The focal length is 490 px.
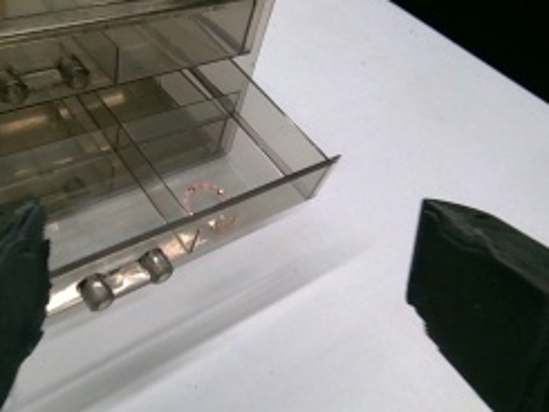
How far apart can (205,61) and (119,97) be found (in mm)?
46

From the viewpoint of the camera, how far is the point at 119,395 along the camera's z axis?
0.606ft

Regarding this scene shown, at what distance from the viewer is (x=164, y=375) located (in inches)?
7.67

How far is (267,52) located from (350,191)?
15.4 centimetres

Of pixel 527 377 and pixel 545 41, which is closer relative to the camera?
pixel 527 377

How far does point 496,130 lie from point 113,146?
0.316 meters

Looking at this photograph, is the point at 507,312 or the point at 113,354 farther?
the point at 113,354

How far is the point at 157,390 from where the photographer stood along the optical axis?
0.623 ft

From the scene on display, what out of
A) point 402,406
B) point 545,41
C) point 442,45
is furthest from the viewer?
point 545,41

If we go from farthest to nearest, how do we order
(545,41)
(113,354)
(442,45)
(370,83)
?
(545,41), (442,45), (370,83), (113,354)

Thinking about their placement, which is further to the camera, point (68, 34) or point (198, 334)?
point (198, 334)

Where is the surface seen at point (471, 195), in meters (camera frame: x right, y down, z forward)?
(0.128, -0.006, 0.346)

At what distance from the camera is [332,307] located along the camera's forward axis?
9.67 inches

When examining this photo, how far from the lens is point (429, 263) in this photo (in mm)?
97

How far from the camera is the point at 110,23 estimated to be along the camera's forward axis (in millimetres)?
183

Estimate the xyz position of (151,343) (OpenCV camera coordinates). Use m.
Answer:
(-0.053, 0.059, 0.202)

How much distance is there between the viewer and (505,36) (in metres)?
0.783

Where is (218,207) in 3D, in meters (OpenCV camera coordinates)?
(-0.022, 0.000, 0.190)

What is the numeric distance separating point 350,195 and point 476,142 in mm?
143

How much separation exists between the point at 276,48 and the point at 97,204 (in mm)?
230

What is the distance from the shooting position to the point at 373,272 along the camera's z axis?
271 mm

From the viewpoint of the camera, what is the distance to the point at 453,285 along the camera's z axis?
0.298 feet

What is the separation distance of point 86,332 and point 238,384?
0.068m
